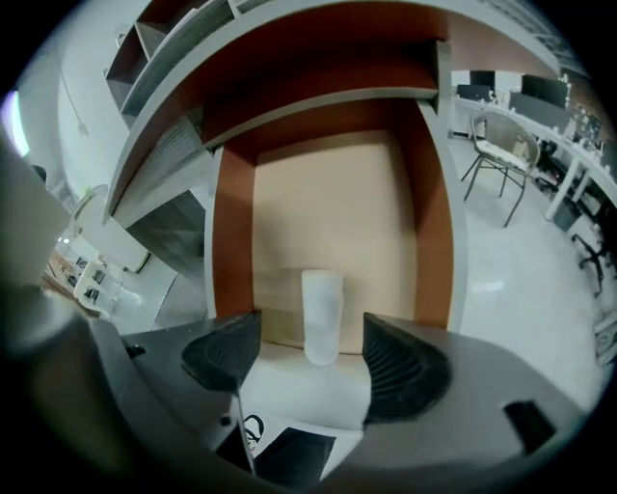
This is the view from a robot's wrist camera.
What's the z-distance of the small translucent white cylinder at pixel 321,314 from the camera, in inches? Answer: It's about 3.9 inches away.
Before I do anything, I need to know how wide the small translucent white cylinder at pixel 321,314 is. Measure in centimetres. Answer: 2.9 centimetres
